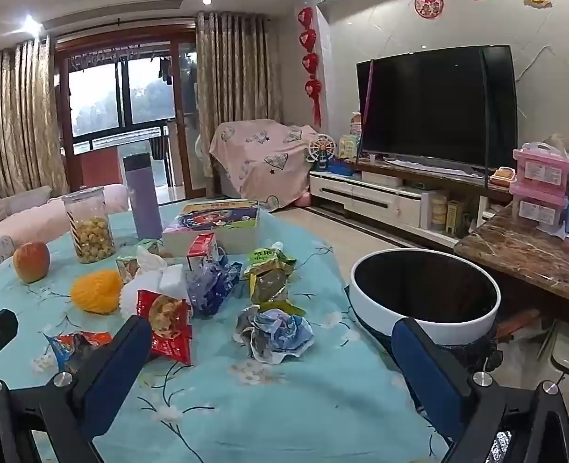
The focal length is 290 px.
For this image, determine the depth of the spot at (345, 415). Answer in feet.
0.6ft
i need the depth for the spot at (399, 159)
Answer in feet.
6.2ft
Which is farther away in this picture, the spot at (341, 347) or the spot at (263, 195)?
the spot at (263, 195)
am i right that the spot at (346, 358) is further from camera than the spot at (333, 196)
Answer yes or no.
no
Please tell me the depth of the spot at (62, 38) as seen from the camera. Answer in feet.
5.8ft
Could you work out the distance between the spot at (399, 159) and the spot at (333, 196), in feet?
2.1ft
